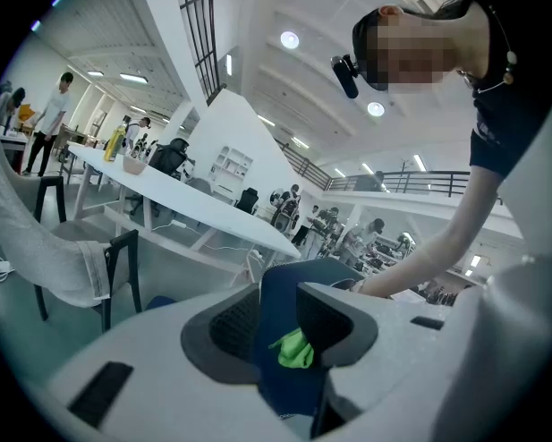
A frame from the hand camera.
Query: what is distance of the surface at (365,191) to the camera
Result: 12.3 ft
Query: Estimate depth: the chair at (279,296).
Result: 1.4 ft
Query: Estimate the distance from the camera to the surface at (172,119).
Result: 6.9 ft
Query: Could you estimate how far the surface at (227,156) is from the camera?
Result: 10.6 ft
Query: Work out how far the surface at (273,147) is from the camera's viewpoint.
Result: 11.7 ft
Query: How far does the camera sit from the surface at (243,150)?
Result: 10.9 ft
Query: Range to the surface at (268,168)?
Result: 12.0 ft
